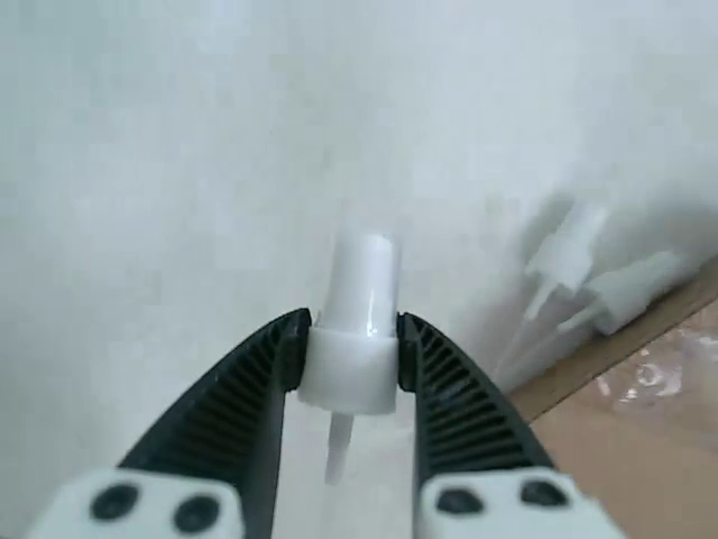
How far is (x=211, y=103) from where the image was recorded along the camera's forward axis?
24.0 cm

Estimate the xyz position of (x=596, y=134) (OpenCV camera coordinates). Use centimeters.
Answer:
(10.5, -6.3, 23.6)

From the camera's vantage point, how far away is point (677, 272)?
0.219 meters

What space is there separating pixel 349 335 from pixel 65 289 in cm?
17.7

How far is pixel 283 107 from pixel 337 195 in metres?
0.049

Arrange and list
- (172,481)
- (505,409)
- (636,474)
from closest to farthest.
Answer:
(172,481) < (505,409) < (636,474)

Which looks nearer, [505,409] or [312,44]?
[505,409]

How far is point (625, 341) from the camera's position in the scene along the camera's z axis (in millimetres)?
203

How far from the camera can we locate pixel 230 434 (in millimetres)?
91

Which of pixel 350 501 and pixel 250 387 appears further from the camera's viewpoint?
pixel 350 501

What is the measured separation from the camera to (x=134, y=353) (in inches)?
9.22

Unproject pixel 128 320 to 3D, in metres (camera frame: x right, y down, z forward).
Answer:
(-0.112, 0.023, 0.235)

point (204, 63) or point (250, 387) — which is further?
point (204, 63)

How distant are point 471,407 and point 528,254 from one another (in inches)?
5.87

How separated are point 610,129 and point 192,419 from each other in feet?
0.736

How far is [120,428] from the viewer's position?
0.232m

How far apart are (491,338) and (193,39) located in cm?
19.8

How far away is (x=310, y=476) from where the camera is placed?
22.7 centimetres

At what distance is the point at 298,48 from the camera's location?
0.787 ft

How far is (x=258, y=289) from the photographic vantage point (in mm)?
234

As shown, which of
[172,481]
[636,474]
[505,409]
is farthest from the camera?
[636,474]

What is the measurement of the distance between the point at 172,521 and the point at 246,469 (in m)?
0.020

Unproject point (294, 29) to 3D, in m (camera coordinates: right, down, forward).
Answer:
(-0.036, -0.114, 0.240)
